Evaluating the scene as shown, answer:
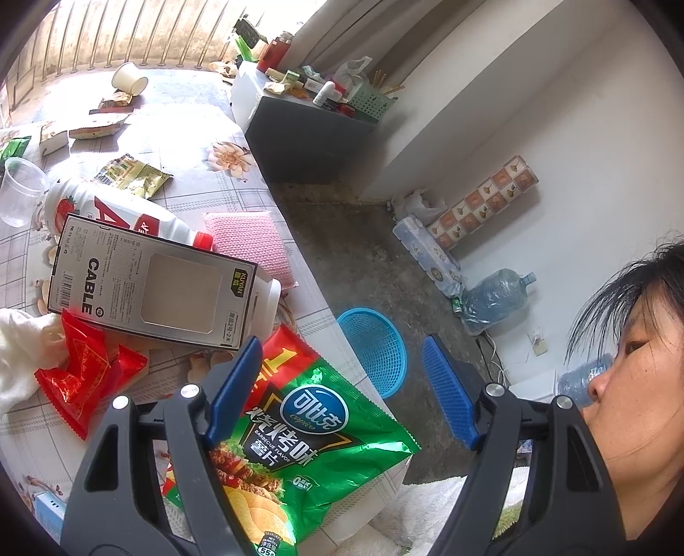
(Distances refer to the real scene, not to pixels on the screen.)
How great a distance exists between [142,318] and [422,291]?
4.200 ft

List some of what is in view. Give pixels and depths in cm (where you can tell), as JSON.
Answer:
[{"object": "grey cable box", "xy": [150, 282]}, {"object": "table", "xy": [205, 128], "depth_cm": 36.1}, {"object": "green barbecue chip bag", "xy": [308, 428], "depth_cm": 20.5}, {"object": "pink sponge", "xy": [252, 244], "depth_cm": 26.9}, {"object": "tipped paper cup", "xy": [128, 77]}, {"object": "clear plastic cup", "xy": [19, 193]}]

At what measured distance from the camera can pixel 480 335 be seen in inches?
56.84

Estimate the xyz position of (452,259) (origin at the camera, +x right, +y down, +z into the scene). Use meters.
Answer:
(0.673, -0.079, 1.530)

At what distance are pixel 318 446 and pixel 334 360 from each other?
102 mm

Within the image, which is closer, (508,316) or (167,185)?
(167,185)

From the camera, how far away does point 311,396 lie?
0.20m

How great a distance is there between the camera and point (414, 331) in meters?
1.13

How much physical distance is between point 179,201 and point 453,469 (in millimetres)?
1321

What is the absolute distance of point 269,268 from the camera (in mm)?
268

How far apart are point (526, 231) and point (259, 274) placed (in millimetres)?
1568

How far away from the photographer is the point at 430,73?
0.91 metres

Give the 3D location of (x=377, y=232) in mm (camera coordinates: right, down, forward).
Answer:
(173, -205, 1339)

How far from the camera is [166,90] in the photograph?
0.41 meters

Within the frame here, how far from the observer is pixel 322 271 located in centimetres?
100.5

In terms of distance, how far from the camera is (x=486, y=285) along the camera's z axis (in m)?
1.32

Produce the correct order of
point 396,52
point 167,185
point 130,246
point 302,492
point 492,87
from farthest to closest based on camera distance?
point 396,52
point 492,87
point 167,185
point 302,492
point 130,246

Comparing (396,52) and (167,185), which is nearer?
(167,185)
